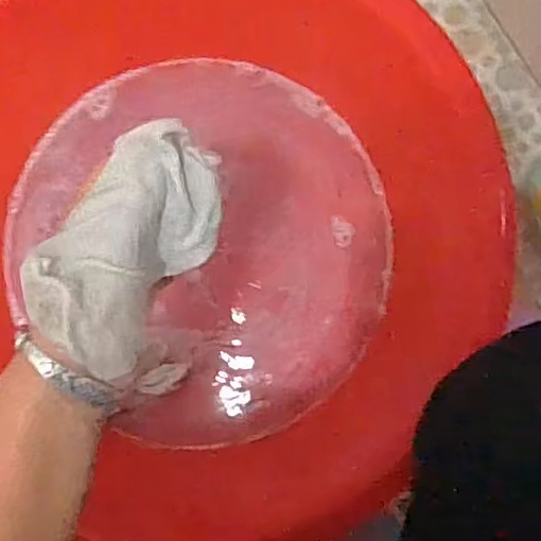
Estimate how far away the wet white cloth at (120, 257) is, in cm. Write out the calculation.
Opposite edges: (186, 128), (61, 364)
True span ≈ 12.8 cm
Apparent span = √((186 - 61)² + (364 - 128)²) = 267 px
Focal length ≈ 650 px
Distance from the camera = focal length × true span / apparent span = 650 × 12.8 / 267 = 31.2 cm
